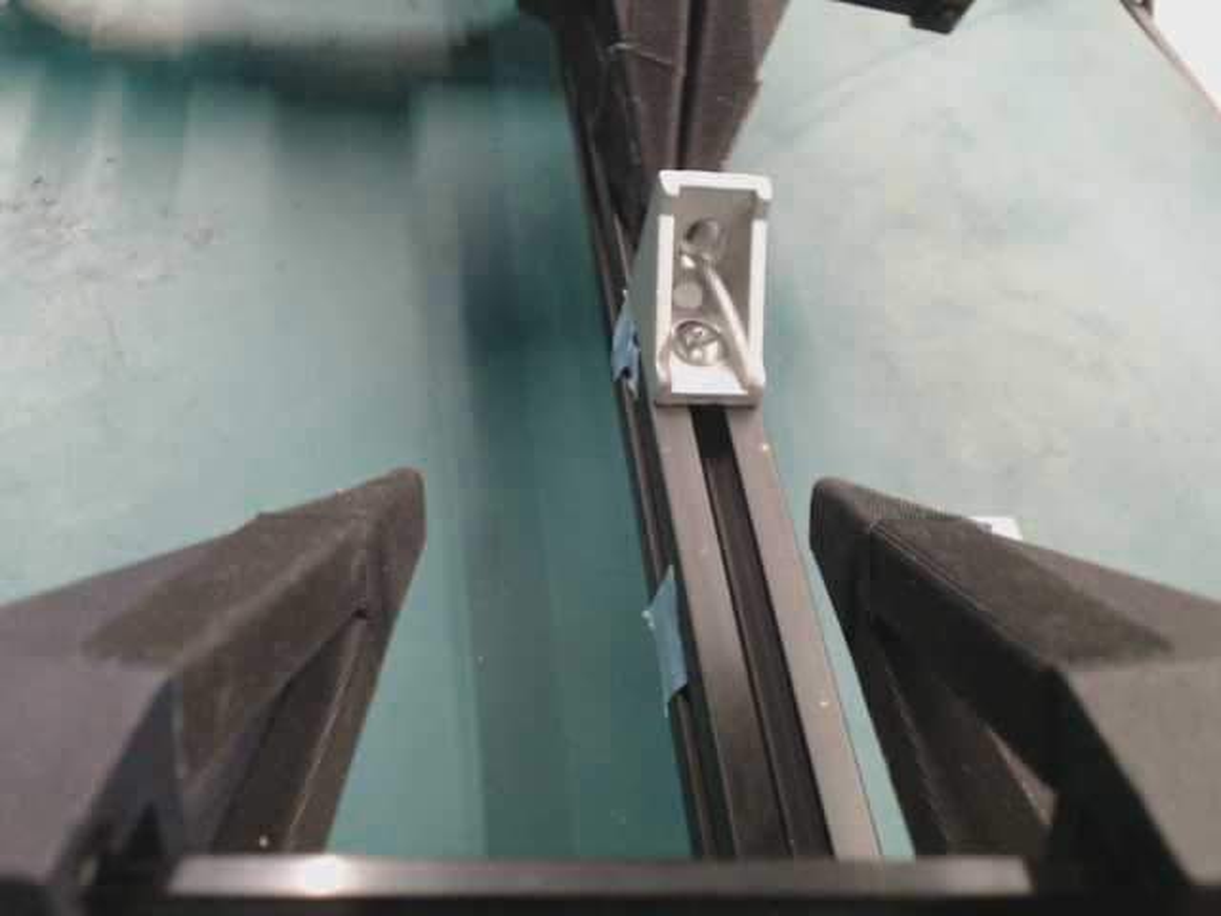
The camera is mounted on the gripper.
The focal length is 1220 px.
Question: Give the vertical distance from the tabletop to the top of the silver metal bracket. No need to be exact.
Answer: It reaches 0.06 m.

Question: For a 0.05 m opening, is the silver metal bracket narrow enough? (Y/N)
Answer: Y

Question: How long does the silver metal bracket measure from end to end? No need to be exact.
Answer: I'd put the silver metal bracket at 0.04 m.

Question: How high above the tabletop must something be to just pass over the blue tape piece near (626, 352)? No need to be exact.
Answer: Its top is 0.03 m up.

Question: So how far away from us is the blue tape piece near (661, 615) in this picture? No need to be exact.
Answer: That's 0.19 m.

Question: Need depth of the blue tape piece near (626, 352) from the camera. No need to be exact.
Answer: I'd say 0.22 m.

